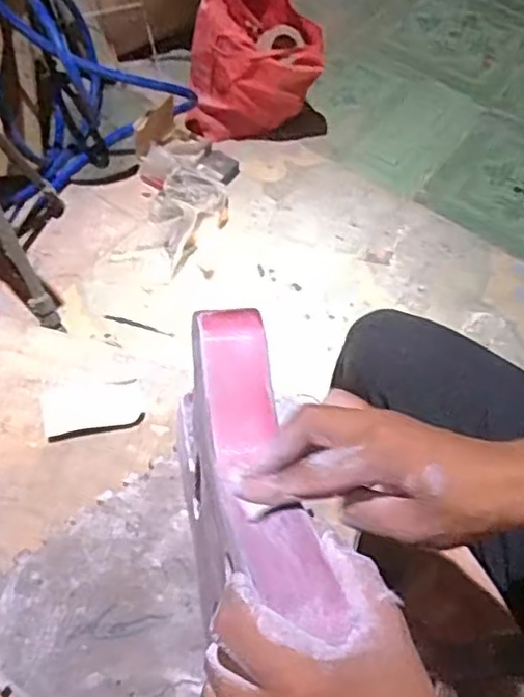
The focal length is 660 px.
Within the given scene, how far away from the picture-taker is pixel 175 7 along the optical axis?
145.6cm

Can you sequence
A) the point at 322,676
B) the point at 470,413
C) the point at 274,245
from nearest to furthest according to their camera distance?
1. the point at 322,676
2. the point at 470,413
3. the point at 274,245

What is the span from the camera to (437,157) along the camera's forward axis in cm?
150.7

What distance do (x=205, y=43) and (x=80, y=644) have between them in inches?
44.73

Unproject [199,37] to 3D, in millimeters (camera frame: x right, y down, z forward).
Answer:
(-118, -586, 1332)

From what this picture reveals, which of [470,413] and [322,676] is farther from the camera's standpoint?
[470,413]

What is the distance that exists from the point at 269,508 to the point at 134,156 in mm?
1172

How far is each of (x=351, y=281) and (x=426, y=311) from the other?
15.7 centimetres

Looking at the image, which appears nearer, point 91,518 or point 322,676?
point 322,676

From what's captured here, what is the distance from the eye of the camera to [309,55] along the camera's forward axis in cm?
133.5

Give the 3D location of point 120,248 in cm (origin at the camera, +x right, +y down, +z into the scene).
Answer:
(-27.4, -18.7, 132.1)

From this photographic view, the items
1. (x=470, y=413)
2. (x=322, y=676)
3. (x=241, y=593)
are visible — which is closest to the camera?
(x=322, y=676)

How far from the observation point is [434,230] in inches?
54.20

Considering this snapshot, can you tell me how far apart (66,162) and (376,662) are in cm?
132.3

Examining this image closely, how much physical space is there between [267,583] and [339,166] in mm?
1282

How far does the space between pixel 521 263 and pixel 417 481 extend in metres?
1.118

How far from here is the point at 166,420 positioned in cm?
68.1

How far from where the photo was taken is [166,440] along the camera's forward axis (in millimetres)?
672

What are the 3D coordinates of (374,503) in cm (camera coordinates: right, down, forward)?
(6.1, 8.6, 35.1)

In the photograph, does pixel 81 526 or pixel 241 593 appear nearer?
pixel 241 593

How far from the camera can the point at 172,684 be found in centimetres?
53.5

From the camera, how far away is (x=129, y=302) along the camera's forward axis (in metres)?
1.257

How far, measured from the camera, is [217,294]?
1281 millimetres
